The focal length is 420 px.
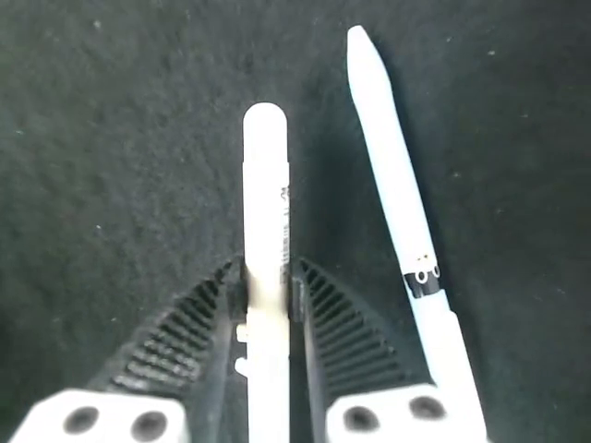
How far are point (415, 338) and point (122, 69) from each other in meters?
0.13

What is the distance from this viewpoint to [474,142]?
126 millimetres

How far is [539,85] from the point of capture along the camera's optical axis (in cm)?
12.1

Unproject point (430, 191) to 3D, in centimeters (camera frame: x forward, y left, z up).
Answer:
(12.9, -4.3, 0.8)

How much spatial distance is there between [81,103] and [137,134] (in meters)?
0.02

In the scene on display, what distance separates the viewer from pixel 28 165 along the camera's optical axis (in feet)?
0.49

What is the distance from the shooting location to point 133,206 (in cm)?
14.5

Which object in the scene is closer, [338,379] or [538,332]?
[338,379]

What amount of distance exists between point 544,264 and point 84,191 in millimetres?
152

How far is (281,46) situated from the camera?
0.13 m

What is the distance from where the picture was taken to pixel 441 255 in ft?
0.43

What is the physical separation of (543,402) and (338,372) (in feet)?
0.29

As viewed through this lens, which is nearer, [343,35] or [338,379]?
[338,379]

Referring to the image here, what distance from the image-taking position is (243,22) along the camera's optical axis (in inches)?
5.18

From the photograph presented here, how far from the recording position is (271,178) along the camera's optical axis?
0.11 metres

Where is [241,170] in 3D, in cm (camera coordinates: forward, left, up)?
(13.8, 1.6, 1.6)

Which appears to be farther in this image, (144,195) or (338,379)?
(144,195)

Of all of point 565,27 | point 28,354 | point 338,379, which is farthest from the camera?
point 28,354

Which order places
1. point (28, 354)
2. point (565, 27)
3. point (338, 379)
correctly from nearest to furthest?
1. point (338, 379)
2. point (565, 27)
3. point (28, 354)

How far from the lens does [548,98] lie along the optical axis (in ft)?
0.40

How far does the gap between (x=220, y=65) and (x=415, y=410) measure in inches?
4.38

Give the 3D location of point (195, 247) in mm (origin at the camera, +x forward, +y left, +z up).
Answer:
(143, 32, -10)

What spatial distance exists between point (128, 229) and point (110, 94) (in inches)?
1.80
